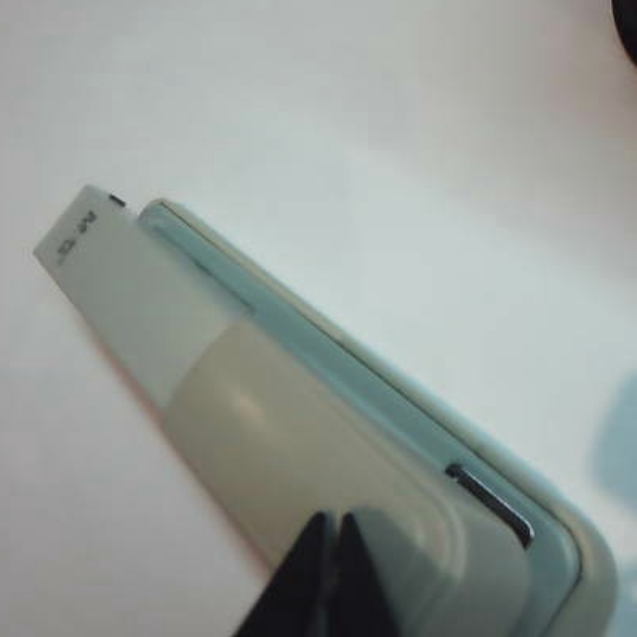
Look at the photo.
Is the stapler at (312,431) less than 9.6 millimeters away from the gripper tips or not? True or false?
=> false
